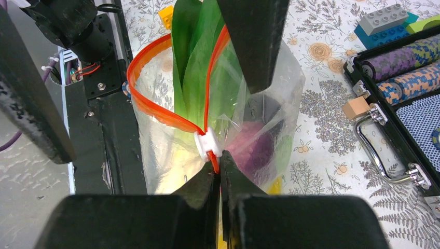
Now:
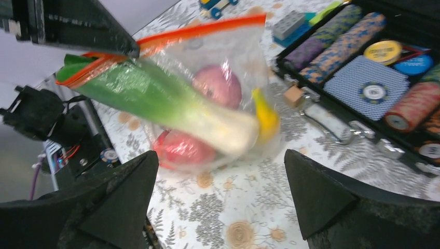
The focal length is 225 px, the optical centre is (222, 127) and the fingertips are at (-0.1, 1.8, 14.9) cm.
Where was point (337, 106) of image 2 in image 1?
[403, 139]
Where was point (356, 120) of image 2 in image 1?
[418, 163]
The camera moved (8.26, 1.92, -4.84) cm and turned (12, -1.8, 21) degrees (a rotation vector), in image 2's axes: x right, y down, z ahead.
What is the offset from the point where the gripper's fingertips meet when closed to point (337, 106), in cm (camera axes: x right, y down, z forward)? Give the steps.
Same point in image 1: (403, 139)
Lens distortion: small
Without the rotation = (403, 139) rotated by (-12, 1.8, -21) degrees = (416, 117)
Disparity in x = 416 - 337 = 79 px
Pixels from centre = 416 - 222 = 194 px
Depth = (focal length · move right - pixels from centre · move ahead) / disparity = (225 · 8.26 - 194 · (-4.84)) / 79 = (1858.5 - (-938.96)) / 79 = 2797.46 / 79 = 35.4 cm
Right of the camera ≈ 18.3 cm
Down from the camera ≈ -3.3 cm
Offset = (right, down, depth) - fingertips = (18.3, -3.3, 35.4) - (-0.1, 1.8, 14.9) = (18.4, -5.1, 20.5) cm
Would closing now pinch that exact spot? no
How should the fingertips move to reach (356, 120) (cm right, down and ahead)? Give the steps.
Same point in image 1: (418, 163)
Lens distortion: small
Without the rotation = (418, 163) rotated by (-12, 1.8, -21) degrees = (444, 134)
Disparity in x = 444 - 356 = 88 px
Pixels from centre = 444 - 222 = 222 px
Depth = (focal length · move right - pixels from centre · move ahead) / disparity = (225 · 8.26 - 222 · (-4.84)) / 88 = (1858.5 - (-1074.48)) / 88 = 2932.98 / 88 = 33.3 cm
Right of the camera ≈ 20.0 cm
Down from the camera ≈ -1.0 cm
Offset = (right, down, depth) - fingertips = (20.0, -1.0, 33.3) - (-0.1, 1.8, 14.9) = (20.1, -2.8, 18.4) cm
Would closing now pinch that exact spot? no
